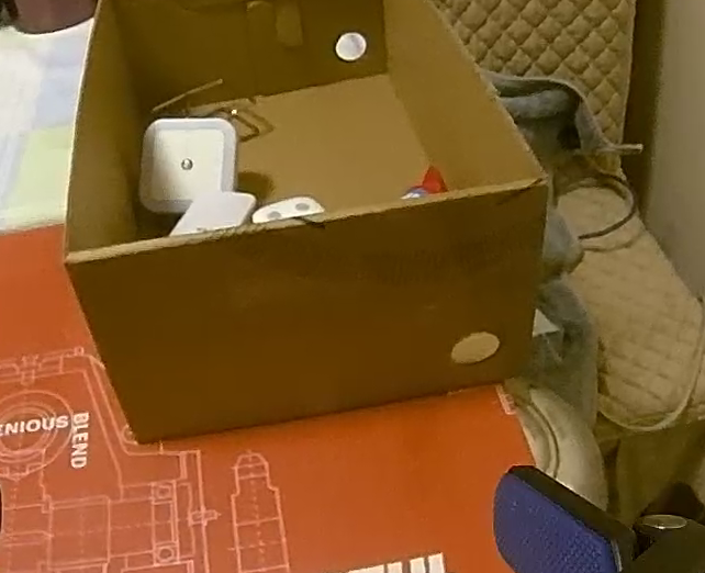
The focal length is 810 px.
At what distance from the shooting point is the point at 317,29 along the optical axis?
2.051 feet

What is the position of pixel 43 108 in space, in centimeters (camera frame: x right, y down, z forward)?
(-27.0, -15.9, 67.7)

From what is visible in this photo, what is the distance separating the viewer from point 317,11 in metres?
0.614

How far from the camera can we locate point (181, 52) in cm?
61.2

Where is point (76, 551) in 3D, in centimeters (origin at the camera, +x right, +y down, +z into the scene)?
(-13.2, 13.0, 37.0)

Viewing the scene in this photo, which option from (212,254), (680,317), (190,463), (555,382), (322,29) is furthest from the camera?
(680,317)

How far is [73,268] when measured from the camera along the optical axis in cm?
33.0

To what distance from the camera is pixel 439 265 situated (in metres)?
0.366

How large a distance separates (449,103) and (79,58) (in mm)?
420

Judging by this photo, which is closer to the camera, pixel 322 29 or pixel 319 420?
pixel 319 420

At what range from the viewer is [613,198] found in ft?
3.369

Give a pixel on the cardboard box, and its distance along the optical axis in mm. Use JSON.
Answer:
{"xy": [306, 310], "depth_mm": 370}

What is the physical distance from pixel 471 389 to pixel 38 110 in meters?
0.464

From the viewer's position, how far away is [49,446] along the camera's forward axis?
41.7 cm

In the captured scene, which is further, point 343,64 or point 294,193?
point 343,64

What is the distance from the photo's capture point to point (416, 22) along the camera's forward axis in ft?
1.748

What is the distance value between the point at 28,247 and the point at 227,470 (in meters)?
0.245

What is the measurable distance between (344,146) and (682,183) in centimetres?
65.6
